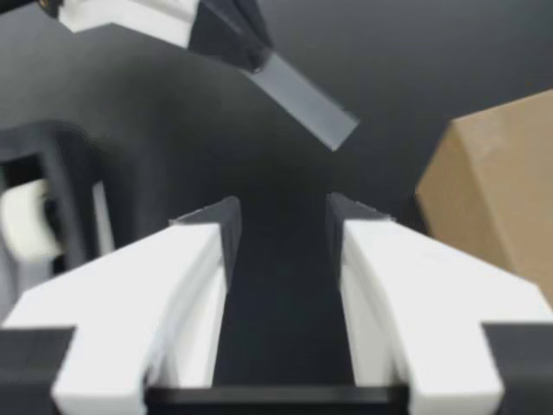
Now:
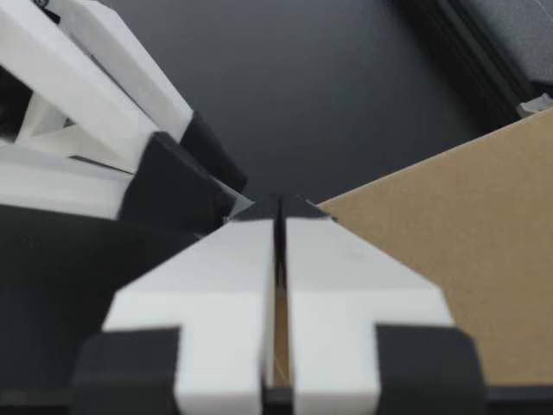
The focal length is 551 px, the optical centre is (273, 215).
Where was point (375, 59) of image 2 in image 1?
out of view
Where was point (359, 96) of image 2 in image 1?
[534, 29]
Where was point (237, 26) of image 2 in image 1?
out of view
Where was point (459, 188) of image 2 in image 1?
out of view
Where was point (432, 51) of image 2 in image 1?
out of view
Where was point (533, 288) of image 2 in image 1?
out of view
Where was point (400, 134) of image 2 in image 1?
out of view
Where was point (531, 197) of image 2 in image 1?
out of view
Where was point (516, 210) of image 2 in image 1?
out of view
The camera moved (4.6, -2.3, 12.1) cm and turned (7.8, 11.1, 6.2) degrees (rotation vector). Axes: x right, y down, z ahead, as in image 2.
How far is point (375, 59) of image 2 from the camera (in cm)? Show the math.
Same point in image 1: out of view, so can't triangulate
Estimated depth ~ 34.2 cm
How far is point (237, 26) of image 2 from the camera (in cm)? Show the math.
Same point in image 1: out of view, so can't triangulate
Estimated depth ~ 34.3 cm
